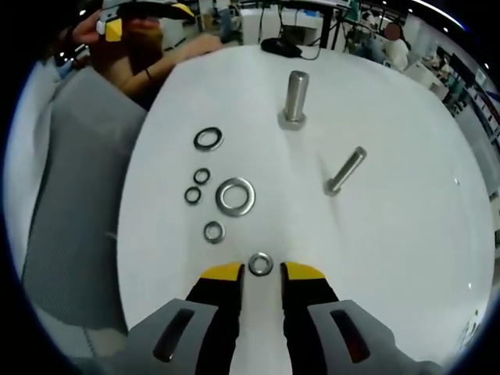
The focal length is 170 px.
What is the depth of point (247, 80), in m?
0.232
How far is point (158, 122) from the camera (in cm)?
20.2
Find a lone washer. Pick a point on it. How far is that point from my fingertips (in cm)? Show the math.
Where the fingertips would meet: at (261, 266), depth ≈ 12.5 cm
Lone washer: at (261, 264), depth ≈ 12.4 cm
Forward = object depth - fingertip depth = 12.4 - 12.5 = -0.1 cm
Right of the fingertips ≈ 0.0 cm
Down from the fingertips ≈ -0.2 cm
Straight-line distance = √(forward² + right² + down²) = √((-0.1)² + 0.0² + (-0.2)²) = 0.2 cm
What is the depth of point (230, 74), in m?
0.247
